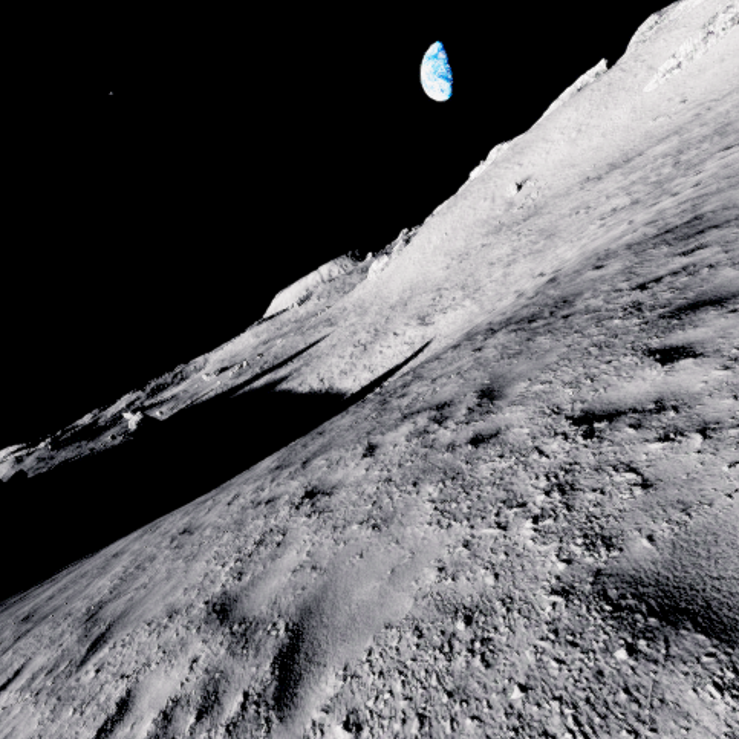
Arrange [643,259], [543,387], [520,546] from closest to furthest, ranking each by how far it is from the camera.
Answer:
[520,546]
[543,387]
[643,259]

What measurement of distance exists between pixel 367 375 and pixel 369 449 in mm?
36915

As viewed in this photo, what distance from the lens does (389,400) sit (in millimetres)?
11548

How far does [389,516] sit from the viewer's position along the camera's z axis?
4.64 m

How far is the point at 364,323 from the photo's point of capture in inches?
2819

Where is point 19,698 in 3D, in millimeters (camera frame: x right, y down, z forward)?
(-4181, 3960, 5893)

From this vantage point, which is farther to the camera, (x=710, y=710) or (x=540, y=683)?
(x=540, y=683)

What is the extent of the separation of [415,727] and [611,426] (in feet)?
8.80

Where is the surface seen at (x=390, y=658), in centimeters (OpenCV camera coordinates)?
(13, 174, 279)

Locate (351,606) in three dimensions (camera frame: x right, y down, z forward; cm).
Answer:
(-13, 178, 355)

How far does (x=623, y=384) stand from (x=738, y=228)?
4703 mm

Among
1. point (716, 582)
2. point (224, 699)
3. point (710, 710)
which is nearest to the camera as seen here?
point (710, 710)

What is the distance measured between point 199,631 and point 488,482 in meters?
3.11

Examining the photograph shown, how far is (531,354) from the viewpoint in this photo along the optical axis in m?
7.11

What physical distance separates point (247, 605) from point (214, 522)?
459 centimetres

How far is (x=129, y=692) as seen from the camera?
4322mm

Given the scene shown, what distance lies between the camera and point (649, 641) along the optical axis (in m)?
1.97

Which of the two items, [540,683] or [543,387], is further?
[543,387]

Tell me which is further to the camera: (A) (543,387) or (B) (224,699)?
(A) (543,387)

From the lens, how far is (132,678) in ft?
14.9

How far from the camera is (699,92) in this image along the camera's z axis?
47.3 m

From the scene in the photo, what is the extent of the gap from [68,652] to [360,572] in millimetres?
4973

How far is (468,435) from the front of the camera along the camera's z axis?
543cm
